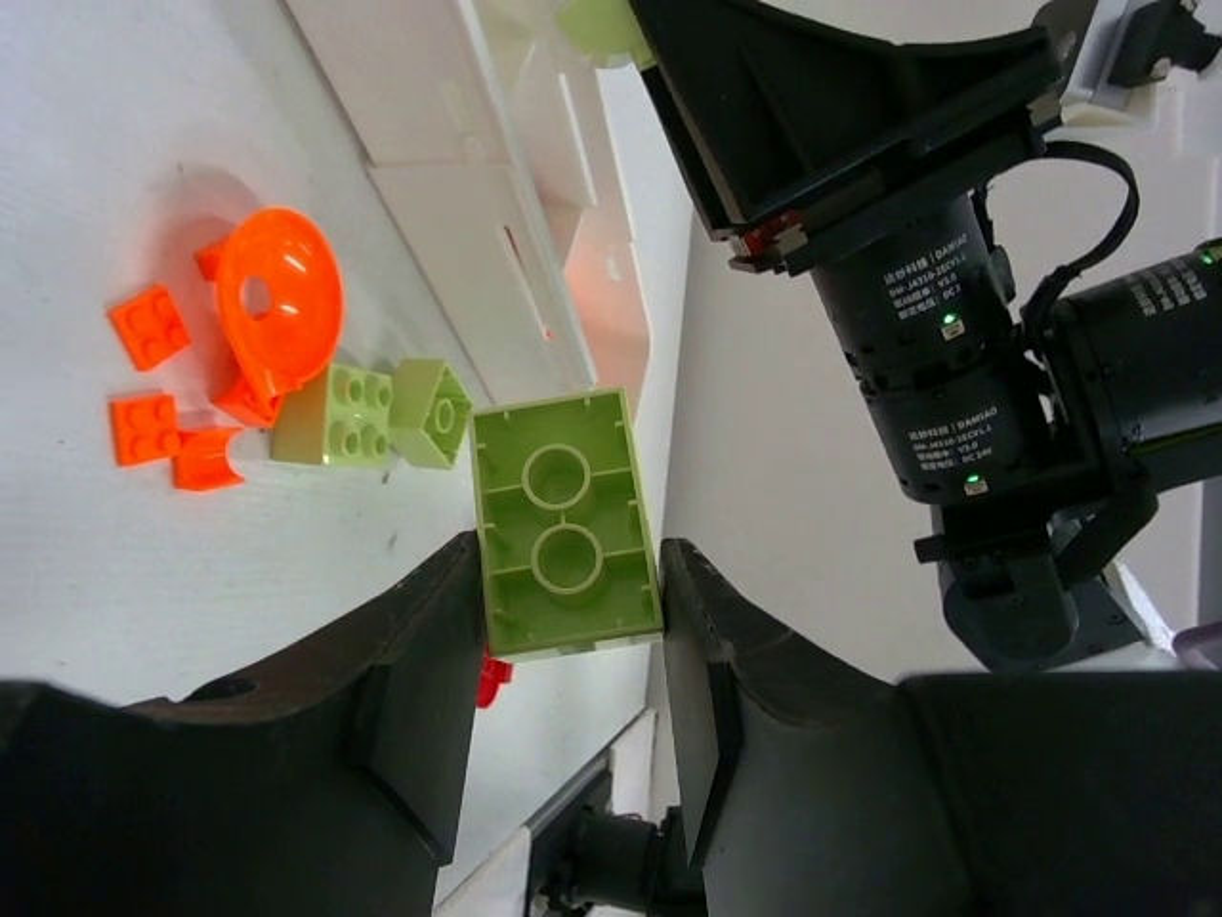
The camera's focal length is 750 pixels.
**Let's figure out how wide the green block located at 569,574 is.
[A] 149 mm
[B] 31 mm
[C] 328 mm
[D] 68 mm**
B

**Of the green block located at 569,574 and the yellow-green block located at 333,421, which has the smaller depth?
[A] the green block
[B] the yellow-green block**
A

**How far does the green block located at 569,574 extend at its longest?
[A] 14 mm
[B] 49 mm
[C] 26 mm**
B

